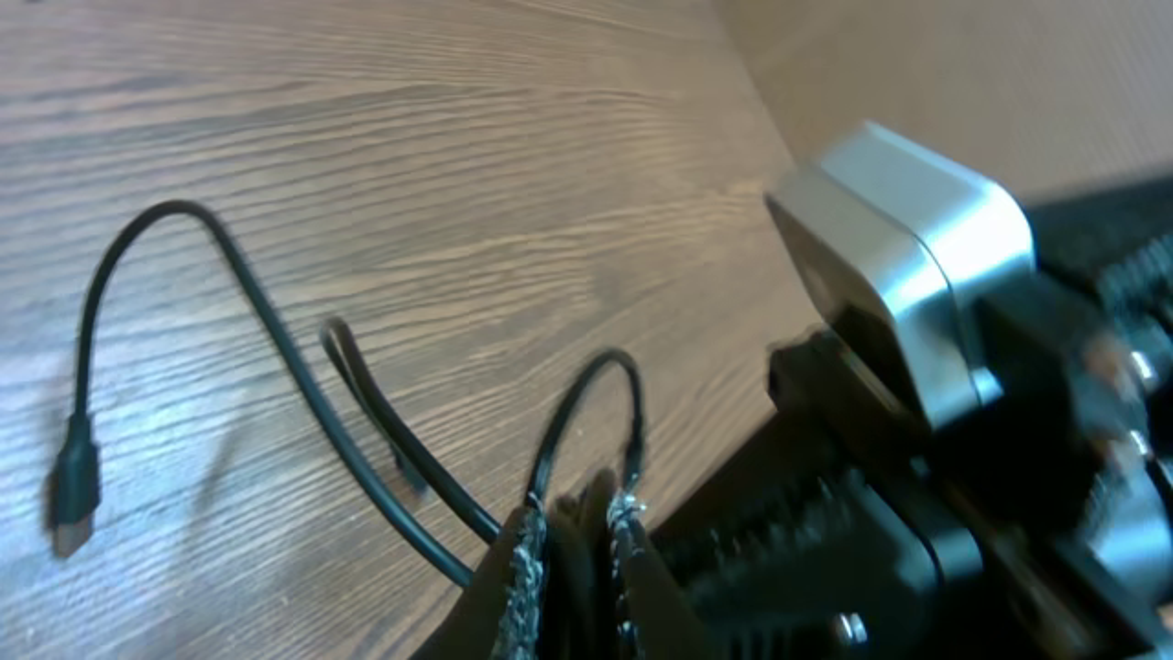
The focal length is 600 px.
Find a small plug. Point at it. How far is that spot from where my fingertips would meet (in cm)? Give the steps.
Where the fingertips would meet: pixel (582, 542), depth ≈ 9.5 cm
Small plug: pixel (76, 486), depth ≈ 21.6 cm
Ahead = object depth - fingertip depth = 21.6 - 9.5 = 12.1 cm
Right of the fingertips ≈ -18.7 cm
Down from the fingertips ≈ 2.3 cm
Straight-line distance = sqrt(ahead^2 + right^2 + down^2) = sqrt(12.1^2 + (-18.7)^2 + 2.3^2) = 22.4 cm
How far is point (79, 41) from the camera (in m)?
0.27
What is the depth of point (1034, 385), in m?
0.09
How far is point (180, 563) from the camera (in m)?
0.23
